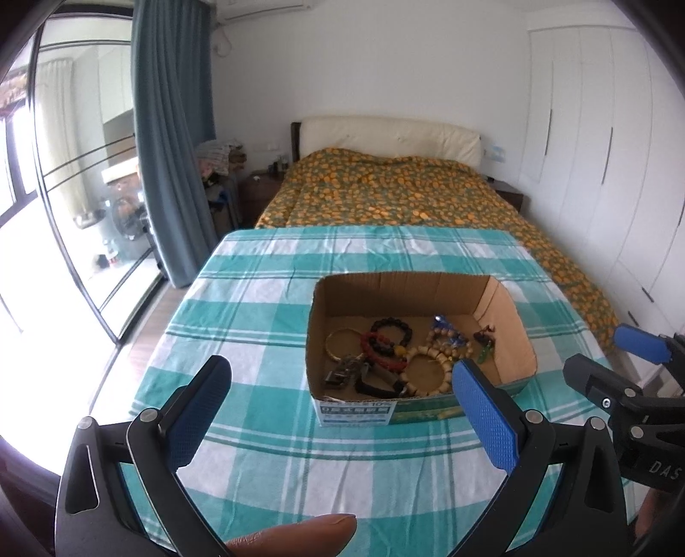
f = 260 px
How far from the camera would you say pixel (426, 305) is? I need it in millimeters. 435 millimeters
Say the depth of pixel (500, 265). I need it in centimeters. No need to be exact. 58 centimeters
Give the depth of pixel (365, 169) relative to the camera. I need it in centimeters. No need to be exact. 193 centimeters
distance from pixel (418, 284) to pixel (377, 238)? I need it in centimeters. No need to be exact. 29 centimeters
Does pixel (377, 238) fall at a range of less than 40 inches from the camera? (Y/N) Y
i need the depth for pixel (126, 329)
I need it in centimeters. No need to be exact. 135 centimeters
